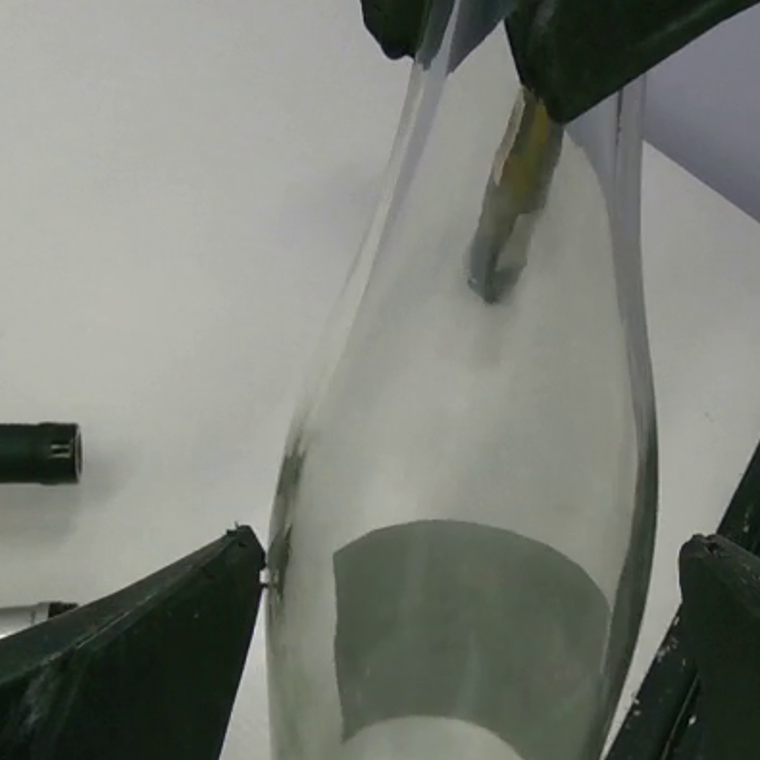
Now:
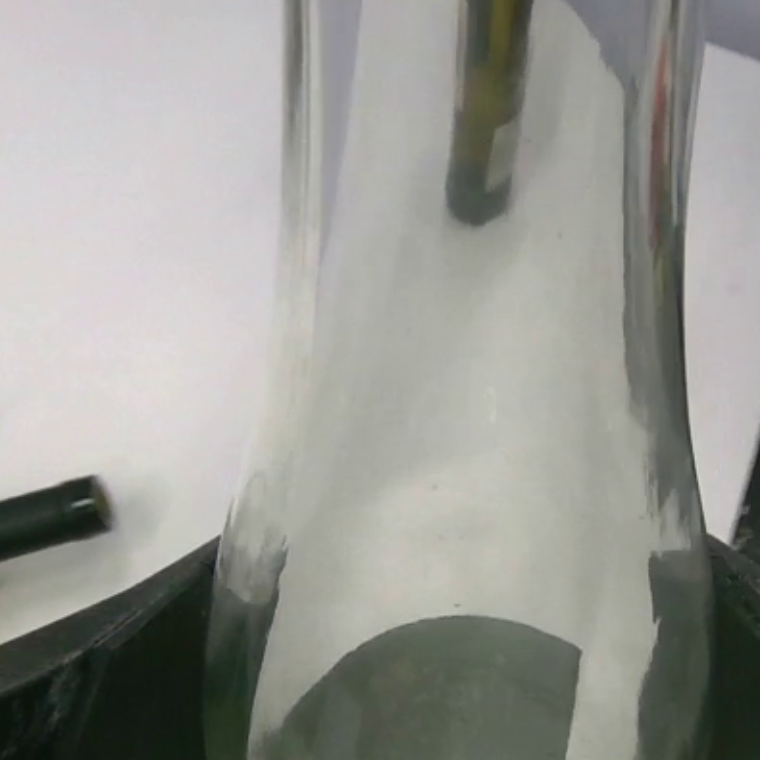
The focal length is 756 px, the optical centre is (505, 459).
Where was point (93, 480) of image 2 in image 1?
[75, 428]
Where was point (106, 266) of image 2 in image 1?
[133, 232]
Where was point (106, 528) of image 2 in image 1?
[76, 478]
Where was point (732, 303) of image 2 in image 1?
[703, 429]
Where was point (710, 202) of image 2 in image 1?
[702, 336]
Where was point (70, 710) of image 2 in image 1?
on the gripper
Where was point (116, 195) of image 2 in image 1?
[161, 170]
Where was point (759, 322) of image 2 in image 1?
[723, 452]
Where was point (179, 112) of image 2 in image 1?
[241, 114]
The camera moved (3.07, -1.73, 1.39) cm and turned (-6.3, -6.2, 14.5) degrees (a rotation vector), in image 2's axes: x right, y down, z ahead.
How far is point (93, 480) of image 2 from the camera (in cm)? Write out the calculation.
In image 1: (75, 428)
Lens distortion: small
Without the rotation = (75, 428) rotated by (6.3, 6.2, -14.5) degrees = (171, 443)
Parallax in x = 171 - 93 = 78 px
Pixels from centre = 171 - 505 = -334 px
Depth = (focal length * move right - pixels from centre * move ahead) / parallax = (756 * 3.07 - (-334) * 1.39) / 78 = (2320.92 - (-464.26)) / 78 = 2785.18 / 78 = 35.7 cm
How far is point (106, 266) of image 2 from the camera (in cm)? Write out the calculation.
In image 1: (133, 232)
Lens distortion: small
Without the rotation = (133, 232) rotated by (6.3, 6.2, -14.5) degrees = (166, 243)
Parallax in x = 166 - 106 = 60 px
Pixels from centre = 166 - 505 = -339 px
Depth = (focal length * move right - pixels from centre * move ahead) / parallax = (756 * 3.07 - (-339) * 1.39) / 60 = (2320.92 - (-471.21)) / 60 = 2792.13 / 60 = 46.5 cm
